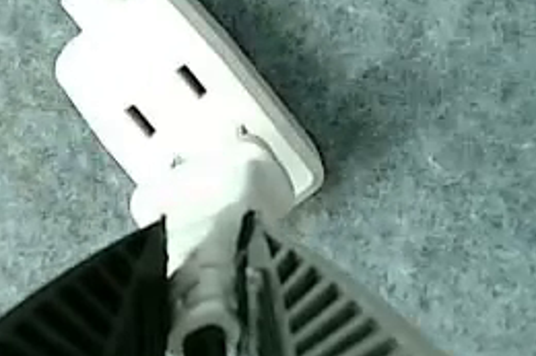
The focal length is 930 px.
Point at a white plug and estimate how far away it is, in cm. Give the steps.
Position in the image: (155, 77)
Opposite edges: (102, 138), (246, 59)
Span in pixels = √((246 - 102)² + (138 - 59)²) = 164 px
Physical span ≈ 3.0 cm
Depth = focal length × physical span / span in pixels = 930 × 3.0 / 164 = 17.0 cm
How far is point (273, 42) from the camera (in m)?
0.183
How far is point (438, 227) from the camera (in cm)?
19.2
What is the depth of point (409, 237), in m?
0.194
